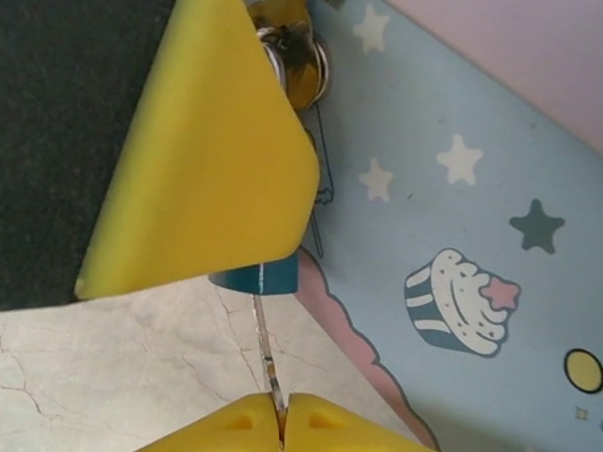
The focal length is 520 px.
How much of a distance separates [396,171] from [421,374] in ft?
0.12

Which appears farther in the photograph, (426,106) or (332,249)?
(332,249)

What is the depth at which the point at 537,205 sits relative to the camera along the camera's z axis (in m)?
0.07

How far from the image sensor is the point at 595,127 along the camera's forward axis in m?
0.07

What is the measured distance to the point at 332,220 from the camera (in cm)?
9.7

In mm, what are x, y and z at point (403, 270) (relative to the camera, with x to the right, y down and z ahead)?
(17, 8, 89)

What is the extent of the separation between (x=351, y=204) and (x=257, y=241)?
0.100 ft

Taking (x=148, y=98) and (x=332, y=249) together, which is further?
(x=332, y=249)

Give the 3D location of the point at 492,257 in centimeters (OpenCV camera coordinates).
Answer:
(2.9, 0.5, 8.0)

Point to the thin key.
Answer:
[267, 353]

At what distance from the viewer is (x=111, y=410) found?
17.5cm

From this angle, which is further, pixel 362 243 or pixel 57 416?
pixel 57 416

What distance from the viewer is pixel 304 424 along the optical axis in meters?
0.08

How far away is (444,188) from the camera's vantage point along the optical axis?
81 millimetres

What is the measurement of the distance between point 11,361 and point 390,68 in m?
0.18

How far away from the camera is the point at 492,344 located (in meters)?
0.08

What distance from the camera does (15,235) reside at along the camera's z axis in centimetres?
4.2

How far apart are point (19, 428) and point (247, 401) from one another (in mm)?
134
